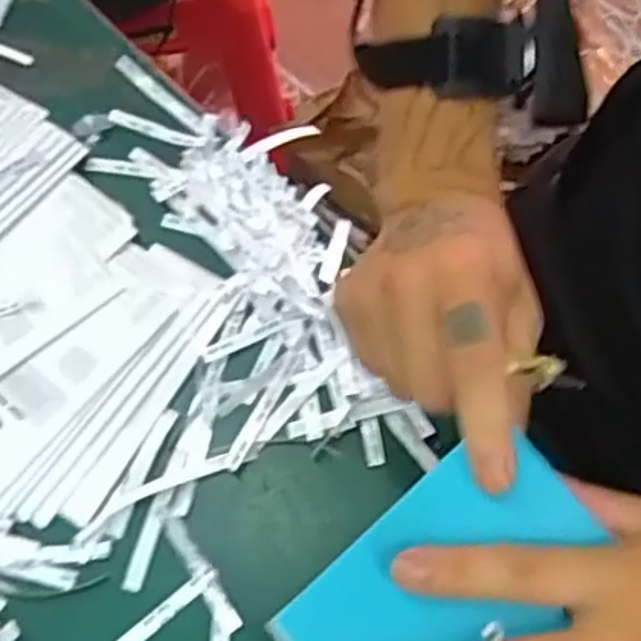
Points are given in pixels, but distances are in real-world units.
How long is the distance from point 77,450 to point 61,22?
1.123ft

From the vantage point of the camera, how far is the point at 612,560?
0.980 feet

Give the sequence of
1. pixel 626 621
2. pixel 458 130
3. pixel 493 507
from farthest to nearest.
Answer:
pixel 458 130 > pixel 493 507 > pixel 626 621

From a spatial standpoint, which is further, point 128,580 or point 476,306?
point 128,580

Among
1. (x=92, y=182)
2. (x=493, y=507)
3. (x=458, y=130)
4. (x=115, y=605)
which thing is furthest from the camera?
(x=92, y=182)

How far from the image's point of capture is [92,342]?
1.887 ft

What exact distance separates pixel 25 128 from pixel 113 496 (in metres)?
0.271

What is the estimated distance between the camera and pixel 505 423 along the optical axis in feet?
1.035

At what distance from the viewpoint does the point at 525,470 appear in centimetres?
32.7

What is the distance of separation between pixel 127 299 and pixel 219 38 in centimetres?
63.2

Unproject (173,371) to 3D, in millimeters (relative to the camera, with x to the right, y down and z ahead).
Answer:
(-96, 33, 577)

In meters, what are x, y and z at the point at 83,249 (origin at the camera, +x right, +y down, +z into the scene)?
(-0.155, -0.047, 0.572)

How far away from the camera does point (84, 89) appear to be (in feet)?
2.126

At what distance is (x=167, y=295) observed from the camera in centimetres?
59.1

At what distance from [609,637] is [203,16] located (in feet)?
3.084

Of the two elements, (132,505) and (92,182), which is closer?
(132,505)

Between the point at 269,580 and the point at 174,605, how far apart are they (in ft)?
0.190

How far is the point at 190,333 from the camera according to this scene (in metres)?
0.583

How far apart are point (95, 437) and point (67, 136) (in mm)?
218

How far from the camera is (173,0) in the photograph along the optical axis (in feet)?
3.355

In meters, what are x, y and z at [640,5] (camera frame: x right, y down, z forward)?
(0.633, -0.622, 1.622)

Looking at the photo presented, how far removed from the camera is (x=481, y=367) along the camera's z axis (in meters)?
0.317

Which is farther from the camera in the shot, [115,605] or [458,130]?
[115,605]
